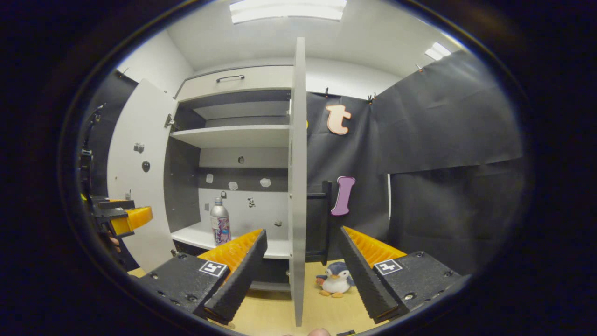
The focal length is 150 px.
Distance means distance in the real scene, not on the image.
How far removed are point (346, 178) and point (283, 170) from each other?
48.4cm

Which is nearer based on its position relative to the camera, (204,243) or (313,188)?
(204,243)

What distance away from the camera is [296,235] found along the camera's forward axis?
15.3 centimetres

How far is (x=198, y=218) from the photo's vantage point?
559mm

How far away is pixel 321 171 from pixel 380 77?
143.4cm

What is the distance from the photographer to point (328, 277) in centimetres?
50.4

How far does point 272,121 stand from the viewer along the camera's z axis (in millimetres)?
649

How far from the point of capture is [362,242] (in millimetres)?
107

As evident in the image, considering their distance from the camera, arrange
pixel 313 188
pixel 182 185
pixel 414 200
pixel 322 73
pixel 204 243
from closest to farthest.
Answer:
pixel 204 243
pixel 182 185
pixel 414 200
pixel 313 188
pixel 322 73

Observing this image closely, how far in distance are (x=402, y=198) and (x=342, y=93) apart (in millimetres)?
998

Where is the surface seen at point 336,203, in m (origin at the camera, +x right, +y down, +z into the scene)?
(0.239, 0.233, 0.910)

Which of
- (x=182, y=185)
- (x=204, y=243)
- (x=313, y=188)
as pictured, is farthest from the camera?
(x=313, y=188)

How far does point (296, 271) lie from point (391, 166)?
0.885m

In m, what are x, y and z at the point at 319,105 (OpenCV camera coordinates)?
(0.146, -0.549, 0.977)

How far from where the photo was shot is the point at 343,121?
3.132 ft

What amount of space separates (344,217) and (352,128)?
698 millimetres

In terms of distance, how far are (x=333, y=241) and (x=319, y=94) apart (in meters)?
1.223

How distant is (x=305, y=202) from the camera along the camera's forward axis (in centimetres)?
15.6

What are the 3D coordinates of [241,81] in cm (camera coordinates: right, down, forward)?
(-20.6, -36.7, 41.1)

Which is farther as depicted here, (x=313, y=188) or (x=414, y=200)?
(x=313, y=188)

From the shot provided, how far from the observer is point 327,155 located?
3.028ft

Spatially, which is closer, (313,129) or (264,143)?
(264,143)

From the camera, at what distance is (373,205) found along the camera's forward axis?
0.912 meters
